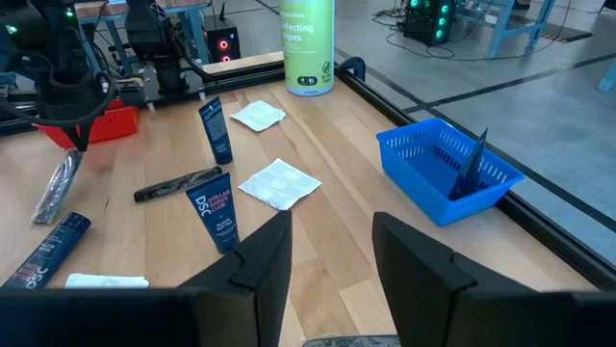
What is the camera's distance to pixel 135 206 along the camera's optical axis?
1.411ft

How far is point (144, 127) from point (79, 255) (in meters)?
0.296

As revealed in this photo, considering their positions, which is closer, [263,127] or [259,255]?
[259,255]

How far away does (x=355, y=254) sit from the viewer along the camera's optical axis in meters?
0.356

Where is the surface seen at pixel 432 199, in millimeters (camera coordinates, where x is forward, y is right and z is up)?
(371, 150, -32)

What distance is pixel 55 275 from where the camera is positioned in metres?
0.350

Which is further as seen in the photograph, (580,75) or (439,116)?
(580,75)

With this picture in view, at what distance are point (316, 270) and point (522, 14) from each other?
13.674 feet

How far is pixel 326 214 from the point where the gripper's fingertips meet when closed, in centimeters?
30.0

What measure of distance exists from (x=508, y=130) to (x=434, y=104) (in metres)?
0.518

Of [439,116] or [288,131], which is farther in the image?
[439,116]

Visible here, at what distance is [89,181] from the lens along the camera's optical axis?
1.566 ft

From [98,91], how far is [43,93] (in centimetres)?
5.6

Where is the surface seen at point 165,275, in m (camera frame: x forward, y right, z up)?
(0.346, -0.157, -0.114)

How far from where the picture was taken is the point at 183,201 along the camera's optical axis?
43.5 cm

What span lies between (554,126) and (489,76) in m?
0.813

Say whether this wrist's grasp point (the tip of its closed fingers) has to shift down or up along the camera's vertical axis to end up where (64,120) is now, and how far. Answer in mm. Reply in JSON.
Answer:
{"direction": "up", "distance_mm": 80}

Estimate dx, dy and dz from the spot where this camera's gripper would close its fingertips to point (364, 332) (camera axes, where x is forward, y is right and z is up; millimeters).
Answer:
(181, 43, -130)

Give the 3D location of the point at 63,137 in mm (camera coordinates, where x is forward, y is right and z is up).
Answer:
(530, -416, 59)

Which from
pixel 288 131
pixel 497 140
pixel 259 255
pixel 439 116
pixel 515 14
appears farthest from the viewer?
pixel 515 14

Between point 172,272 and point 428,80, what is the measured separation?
8.836 ft

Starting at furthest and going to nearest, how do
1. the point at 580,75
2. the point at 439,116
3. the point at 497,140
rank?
the point at 580,75
the point at 439,116
the point at 497,140

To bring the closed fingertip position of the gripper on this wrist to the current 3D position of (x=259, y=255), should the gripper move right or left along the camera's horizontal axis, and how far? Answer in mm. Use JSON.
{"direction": "left", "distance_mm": 21}

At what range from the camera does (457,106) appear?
225.6 centimetres

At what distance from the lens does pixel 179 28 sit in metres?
0.627

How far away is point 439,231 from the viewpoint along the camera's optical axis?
0.377 metres

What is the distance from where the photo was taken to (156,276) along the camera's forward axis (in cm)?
34.5
